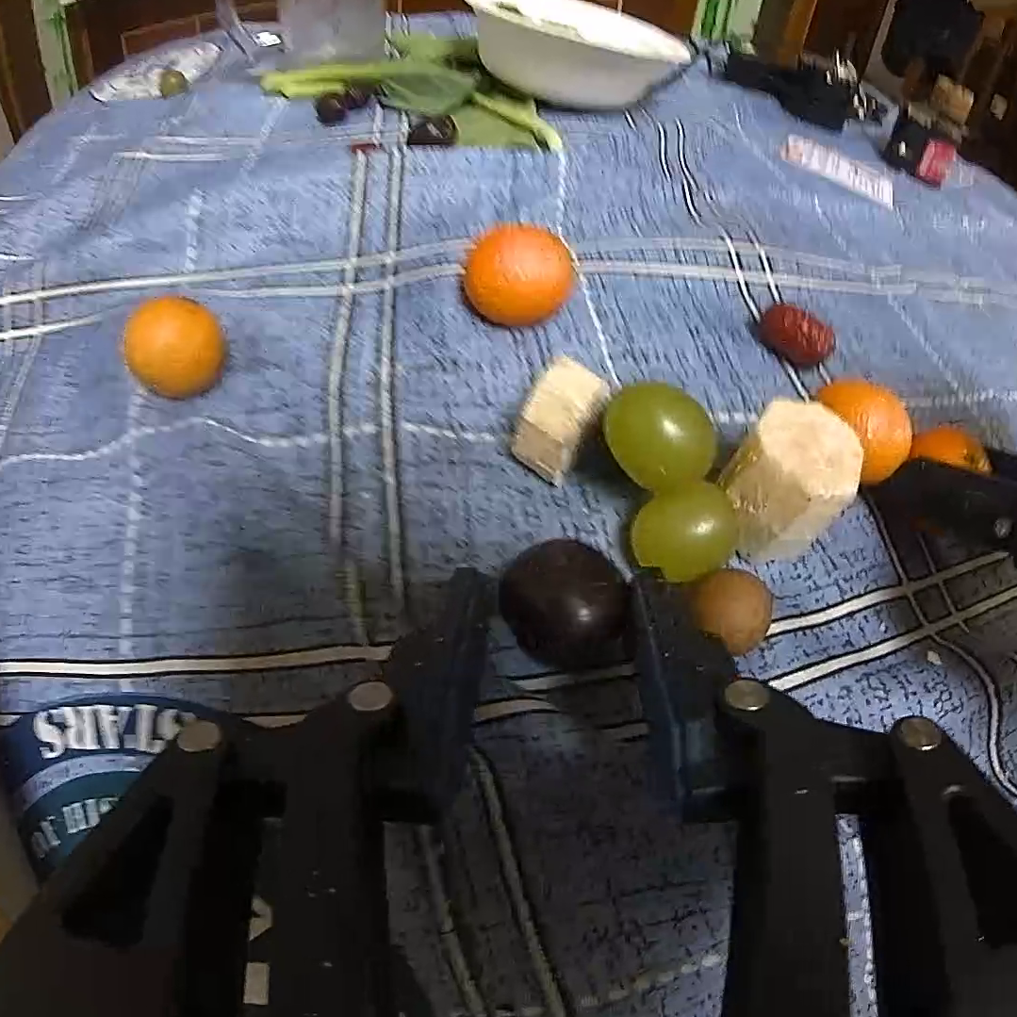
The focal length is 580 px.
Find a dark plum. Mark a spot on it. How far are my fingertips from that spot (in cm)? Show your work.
Where the fingertips would meet: at (558, 583), depth ~ 13.1 cm
Dark plum: at (563, 605), depth ~ 11.0 cm
Forward = object depth - fingertip depth = 11.0 - 13.1 = -2.1 cm
Right of the fingertips ~ 0.1 cm
Down from the fingertips ~ -0.1 cm
Straight-line distance = sqrt(forward**2 + right**2 + down**2) = sqrt((-2.1)**2 + 0.1**2 + (-0.1)**2) = 2.1 cm
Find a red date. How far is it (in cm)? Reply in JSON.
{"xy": [795, 334], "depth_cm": 19.1}
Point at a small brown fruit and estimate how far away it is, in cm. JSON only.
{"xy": [732, 610], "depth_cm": 11.8}
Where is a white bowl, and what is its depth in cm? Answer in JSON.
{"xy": [572, 49], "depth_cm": 26.7}
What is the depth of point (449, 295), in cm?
19.4
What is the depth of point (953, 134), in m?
0.33
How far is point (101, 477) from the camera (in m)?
0.13
